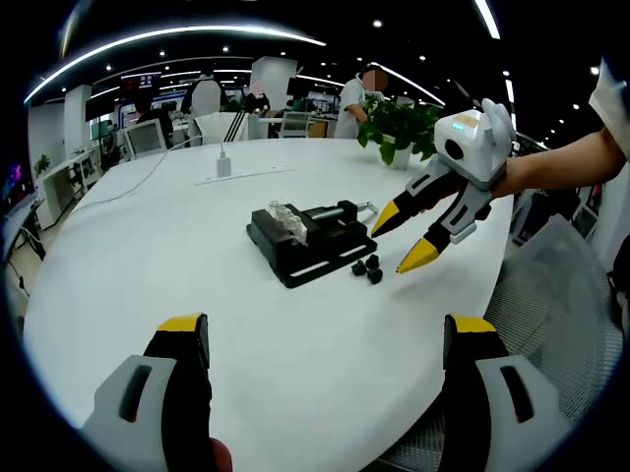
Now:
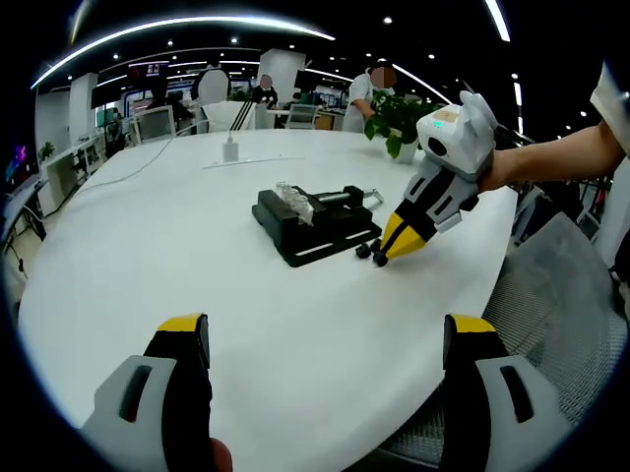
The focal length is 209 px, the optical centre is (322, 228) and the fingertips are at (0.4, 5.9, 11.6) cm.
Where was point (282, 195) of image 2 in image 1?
[275, 215]
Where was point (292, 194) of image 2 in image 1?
[285, 214]
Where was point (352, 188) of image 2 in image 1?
[346, 203]
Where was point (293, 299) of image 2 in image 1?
[290, 320]
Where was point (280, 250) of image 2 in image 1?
[275, 271]
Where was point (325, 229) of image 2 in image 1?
[319, 248]
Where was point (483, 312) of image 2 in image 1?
[484, 315]
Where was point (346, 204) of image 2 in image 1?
[341, 219]
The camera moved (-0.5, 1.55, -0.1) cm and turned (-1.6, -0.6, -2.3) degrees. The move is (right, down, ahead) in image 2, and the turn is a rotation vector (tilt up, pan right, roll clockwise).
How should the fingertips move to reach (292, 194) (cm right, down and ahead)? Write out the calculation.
Same point in image 1: (285, 214)
Lens distortion: small
Without the rotation = (285, 214) rotated by (1.6, 0.6, 2.3) degrees = (288, 207)
Shift in y = 207 − 194 = 13 px
Pixels from centre = 207 − 228 = -21 px
Depth = (focal length × move down − pixels from centre × move ahead) / shift = (209 × 1.55 − (-21) × (-0.1)) / 13 = (323.95 − 2.1) / 13 = 321.85 / 13 = 24.8 cm
Right of the camera ≈ -3.6 cm
Down from the camera ≈ -4.2 cm
Offset = (right, down, depth) − fingertips = (-3.6, -4.2, 24.8) − (0.4, 5.9, 11.6) = (-4.0, -10.1, 13.2) cm
Would closing now pinch that exact spot? no
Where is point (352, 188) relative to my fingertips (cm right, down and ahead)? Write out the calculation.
Same point in image 1: (346, 203)
Lens distortion: small
Without the rotation = (346, 203) rotated by (1.6, 0.6, 2.3) degrees = (349, 198)
Shift in y = 198 − 188 = 10 px
Pixels from centre = 198 − 228 = -30 px
Depth = (focal length × move down − pixels from centre × move ahead) / shift = (209 × 1.55 − (-30) × (-0.1)) / 10 = (323.95 − 3) / 10 = 320.95 / 10 = 32.1 cm
Right of the camera ≈ 4.7 cm
Down from the camera ≈ -6.4 cm
Offset = (right, down, depth) − fingertips = (4.7, -6.4, 32.1) − (0.4, 5.9, 11.6) = (4.3, -12.3, 20.5) cm
Would closing now pinch that exact spot? no
